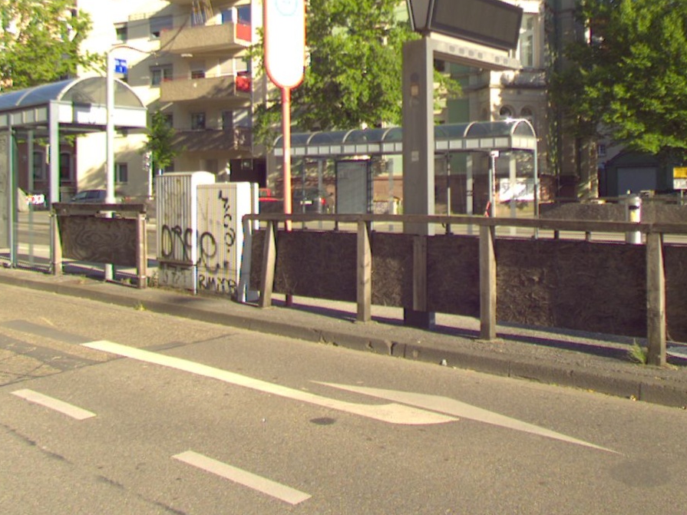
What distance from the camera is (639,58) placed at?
92.0ft

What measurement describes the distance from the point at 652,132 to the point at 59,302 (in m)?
26.2

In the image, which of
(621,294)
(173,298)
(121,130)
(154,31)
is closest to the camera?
(621,294)

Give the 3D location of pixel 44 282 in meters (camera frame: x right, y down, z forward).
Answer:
(-4.18, 0.33, 10.94)

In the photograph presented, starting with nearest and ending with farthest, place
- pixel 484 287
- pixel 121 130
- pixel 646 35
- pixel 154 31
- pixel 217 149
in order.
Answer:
1. pixel 484 287
2. pixel 121 130
3. pixel 646 35
4. pixel 217 149
5. pixel 154 31

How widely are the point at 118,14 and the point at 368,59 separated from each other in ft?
72.2

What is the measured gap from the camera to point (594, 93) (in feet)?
95.6

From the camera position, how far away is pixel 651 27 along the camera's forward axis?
2886 cm

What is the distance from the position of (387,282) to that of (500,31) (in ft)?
9.19

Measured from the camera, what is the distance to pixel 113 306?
9.47 m

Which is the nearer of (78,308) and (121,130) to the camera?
(78,308)

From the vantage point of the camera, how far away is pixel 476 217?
21.3 ft

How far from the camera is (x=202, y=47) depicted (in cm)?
4057

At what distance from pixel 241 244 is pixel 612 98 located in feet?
91.3

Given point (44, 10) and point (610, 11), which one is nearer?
point (610, 11)

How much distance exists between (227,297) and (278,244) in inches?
39.4

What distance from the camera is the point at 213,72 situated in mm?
42102

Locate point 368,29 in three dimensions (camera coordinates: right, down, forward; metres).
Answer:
(1.10, -9.57, 32.29)

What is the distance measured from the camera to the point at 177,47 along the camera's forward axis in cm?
4128

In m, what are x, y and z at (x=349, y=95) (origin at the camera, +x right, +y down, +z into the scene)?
(0.29, -6.60, 31.66)

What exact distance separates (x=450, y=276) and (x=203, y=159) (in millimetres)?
37496

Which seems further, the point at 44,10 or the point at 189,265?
the point at 44,10

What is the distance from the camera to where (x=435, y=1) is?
6941mm
